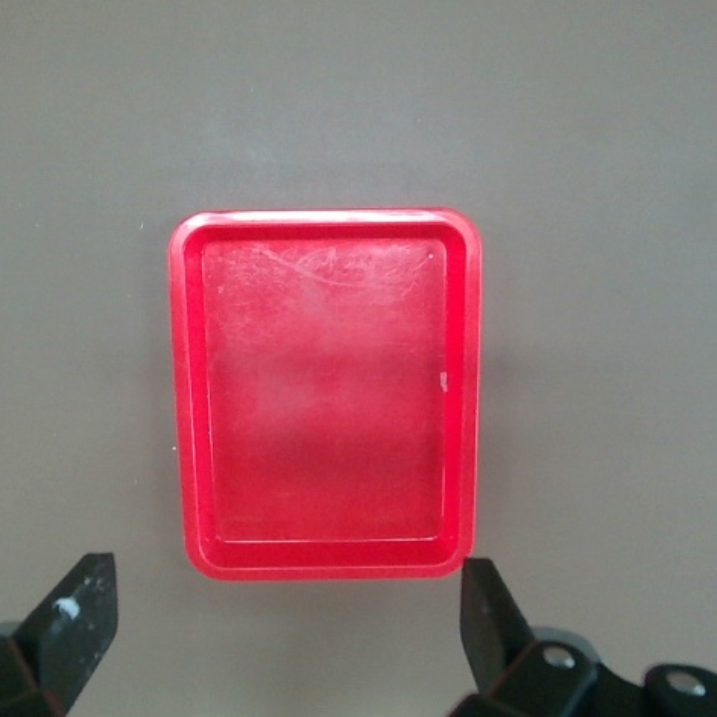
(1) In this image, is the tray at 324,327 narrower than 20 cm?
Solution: no
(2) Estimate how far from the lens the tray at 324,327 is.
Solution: 53.6 cm
